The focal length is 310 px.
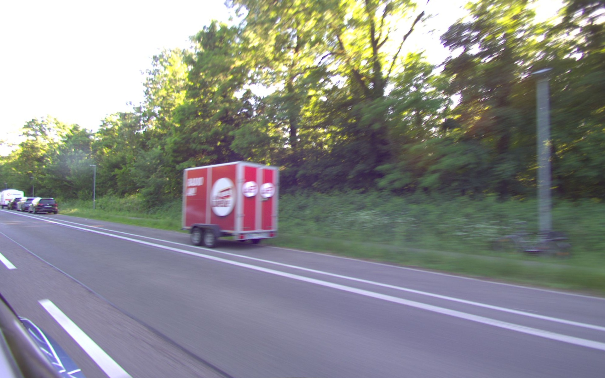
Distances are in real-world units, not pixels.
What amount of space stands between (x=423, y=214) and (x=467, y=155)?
376 cm

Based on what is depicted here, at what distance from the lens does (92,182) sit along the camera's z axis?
41709mm

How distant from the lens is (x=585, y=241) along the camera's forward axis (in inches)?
358

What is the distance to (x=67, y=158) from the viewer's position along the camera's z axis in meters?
46.5

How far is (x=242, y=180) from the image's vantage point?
9258 mm

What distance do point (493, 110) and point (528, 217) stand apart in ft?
19.2

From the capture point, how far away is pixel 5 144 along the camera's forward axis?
64.8 metres

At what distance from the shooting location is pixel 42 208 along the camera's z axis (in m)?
28.5

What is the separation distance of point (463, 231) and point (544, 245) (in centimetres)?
225

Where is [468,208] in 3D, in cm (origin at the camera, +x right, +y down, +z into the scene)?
(729, 86, 1344)

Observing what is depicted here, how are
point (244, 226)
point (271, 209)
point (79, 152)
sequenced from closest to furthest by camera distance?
point (244, 226) < point (271, 209) < point (79, 152)

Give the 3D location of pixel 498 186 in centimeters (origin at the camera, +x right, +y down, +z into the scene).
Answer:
(889, -5, 1389)

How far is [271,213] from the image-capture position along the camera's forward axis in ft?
33.1

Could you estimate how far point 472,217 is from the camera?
41.3ft

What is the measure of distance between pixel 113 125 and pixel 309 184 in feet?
146

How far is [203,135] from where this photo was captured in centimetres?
2524

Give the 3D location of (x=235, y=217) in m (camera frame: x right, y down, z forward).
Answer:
(-1.83, 0.83, 9.19)

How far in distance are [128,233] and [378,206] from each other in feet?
37.6

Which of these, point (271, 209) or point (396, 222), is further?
point (396, 222)

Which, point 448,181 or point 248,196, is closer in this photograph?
point 248,196

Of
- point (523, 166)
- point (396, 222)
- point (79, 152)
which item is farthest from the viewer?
point (79, 152)

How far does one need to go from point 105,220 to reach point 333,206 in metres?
17.3

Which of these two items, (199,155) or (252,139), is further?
(199,155)
